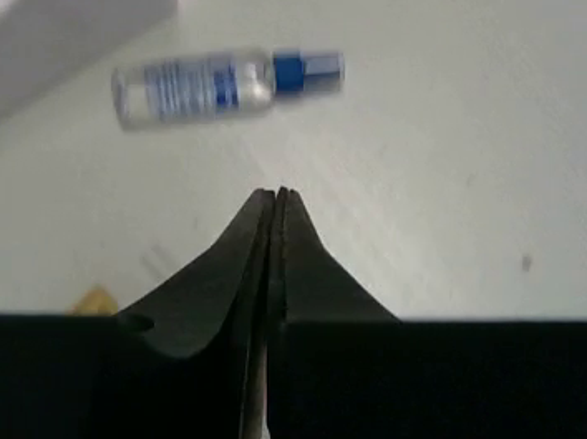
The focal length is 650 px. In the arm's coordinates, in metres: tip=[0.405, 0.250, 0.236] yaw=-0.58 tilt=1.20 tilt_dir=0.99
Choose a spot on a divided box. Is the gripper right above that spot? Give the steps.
Divided box: pixel (63, 7)
Where the gripper would land: (285, 287)
Error right in the image ~ -0.114 m
Error up in the image ~ 0.130 m
Image right, in the arm's axes = (cos(yaw), sin(yaw)) = (cos(-0.58), sin(-0.58)) = (0.836, -0.548)
Image up, in the arm's axes = (-sin(yaw), cos(yaw)) = (0.548, 0.836)
Move = error right * image right + error up * image up = -0.114 * (0.836, -0.548) + 0.130 * (0.548, 0.836) = (-0.024, 0.171) m
New position = tip + move = (0.405, 0.250) + (-0.024, 0.171) = (0.381, 0.421) m
Length of the move = sqrt((-0.024)**2 + 0.171**2) = 0.173 m
Lined up (within 0.02 m)? 0.173 >= 0.02, so no
